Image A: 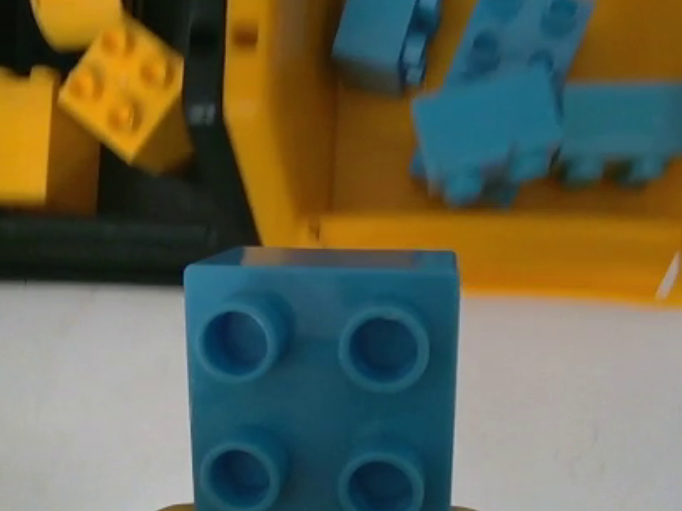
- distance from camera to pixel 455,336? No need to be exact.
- 3 inches.
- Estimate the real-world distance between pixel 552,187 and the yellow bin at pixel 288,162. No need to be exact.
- 3 inches.
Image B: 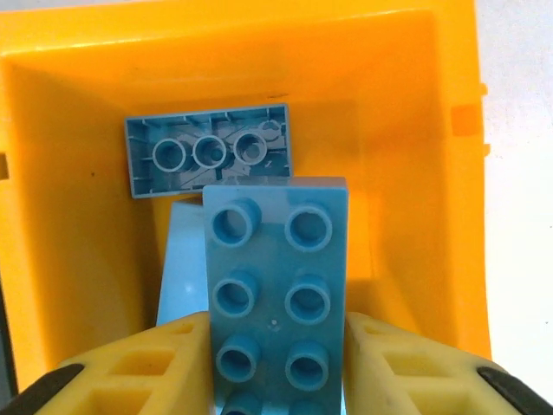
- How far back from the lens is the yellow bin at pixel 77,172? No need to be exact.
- 4 inches.
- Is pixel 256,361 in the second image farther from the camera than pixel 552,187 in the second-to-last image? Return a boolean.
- False
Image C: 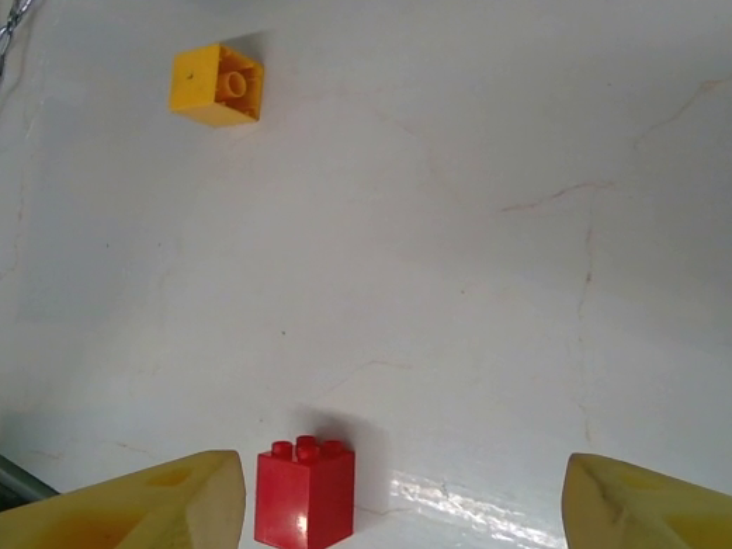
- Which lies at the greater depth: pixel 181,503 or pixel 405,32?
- Pixel 405,32.
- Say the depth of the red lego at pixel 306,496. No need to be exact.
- 9 inches.
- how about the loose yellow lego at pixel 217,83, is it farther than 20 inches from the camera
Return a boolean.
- False
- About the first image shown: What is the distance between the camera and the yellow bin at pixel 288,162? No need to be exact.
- 6 inches.
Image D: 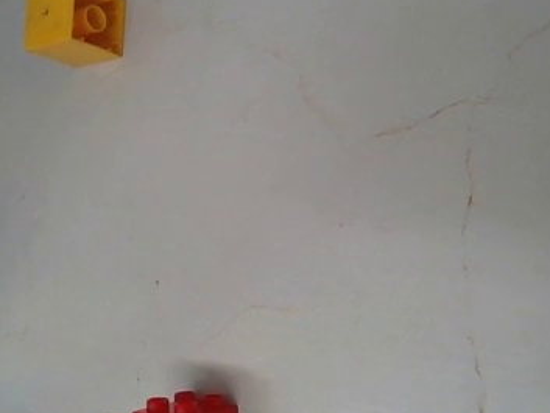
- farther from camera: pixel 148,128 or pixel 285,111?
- Pixel 148,128.
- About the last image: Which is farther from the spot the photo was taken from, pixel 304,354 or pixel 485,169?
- Pixel 304,354.
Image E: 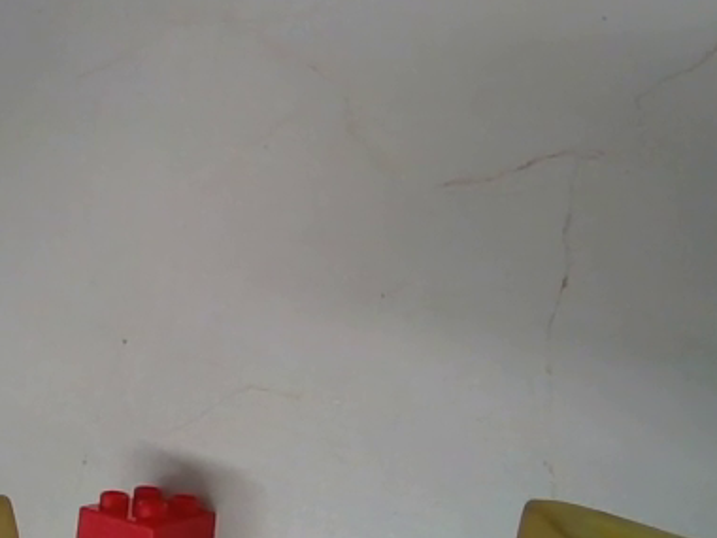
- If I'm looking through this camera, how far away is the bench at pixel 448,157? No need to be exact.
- 9 inches.
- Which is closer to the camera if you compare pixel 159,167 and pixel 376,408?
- Pixel 376,408.
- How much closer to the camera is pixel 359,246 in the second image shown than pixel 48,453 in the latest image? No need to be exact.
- 5 inches.
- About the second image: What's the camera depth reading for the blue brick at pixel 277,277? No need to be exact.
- 3 inches.
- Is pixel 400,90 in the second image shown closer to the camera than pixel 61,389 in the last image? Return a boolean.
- True
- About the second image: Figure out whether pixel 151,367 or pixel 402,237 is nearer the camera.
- Pixel 151,367.
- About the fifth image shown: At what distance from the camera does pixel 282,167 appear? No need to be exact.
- 10 inches.
